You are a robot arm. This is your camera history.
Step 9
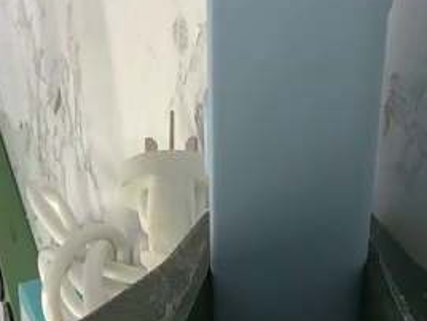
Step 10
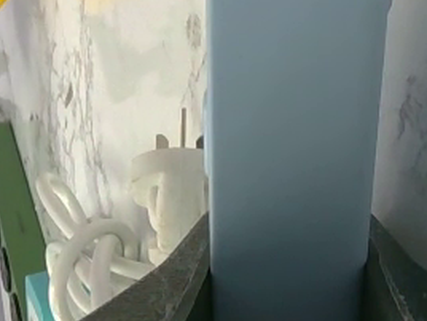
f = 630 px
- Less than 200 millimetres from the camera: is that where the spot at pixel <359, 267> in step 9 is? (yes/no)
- Yes.
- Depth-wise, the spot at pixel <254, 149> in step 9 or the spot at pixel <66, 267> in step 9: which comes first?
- The spot at pixel <254, 149> in step 9.
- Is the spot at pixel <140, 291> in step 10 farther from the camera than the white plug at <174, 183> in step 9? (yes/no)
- No.
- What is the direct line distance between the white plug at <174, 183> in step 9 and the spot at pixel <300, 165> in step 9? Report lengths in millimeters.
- 100 millimetres.
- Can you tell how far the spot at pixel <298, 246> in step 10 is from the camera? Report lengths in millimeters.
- 100 millimetres.
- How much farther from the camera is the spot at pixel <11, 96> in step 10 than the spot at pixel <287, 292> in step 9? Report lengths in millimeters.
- 488 millimetres.
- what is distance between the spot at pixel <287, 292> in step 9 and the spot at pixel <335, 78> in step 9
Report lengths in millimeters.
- 37 millimetres.
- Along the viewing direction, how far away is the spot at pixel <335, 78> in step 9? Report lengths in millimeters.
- 90 millimetres.
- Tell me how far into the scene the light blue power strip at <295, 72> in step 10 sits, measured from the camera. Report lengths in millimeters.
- 91 millimetres.
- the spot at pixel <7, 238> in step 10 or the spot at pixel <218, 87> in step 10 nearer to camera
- The spot at pixel <218, 87> in step 10.
